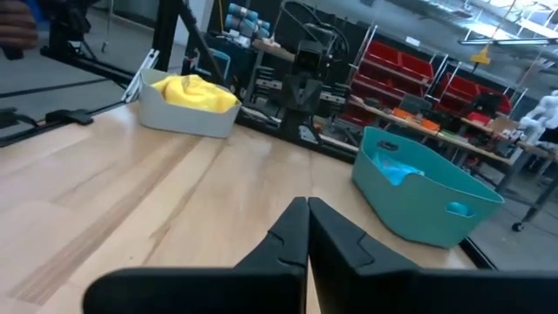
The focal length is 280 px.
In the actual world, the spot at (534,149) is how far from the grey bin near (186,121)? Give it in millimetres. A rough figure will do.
3679 millimetres
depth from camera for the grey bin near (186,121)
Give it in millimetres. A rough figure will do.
551 millimetres
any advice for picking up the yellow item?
It looks soft and crumpled, so pinch a raised fold from above and lift it slowly clear of the rim.
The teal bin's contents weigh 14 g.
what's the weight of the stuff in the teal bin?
The contents of the teal bin weigh 14 g.
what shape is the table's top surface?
flat, with a straight edge
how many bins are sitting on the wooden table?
There are two bins on the table.
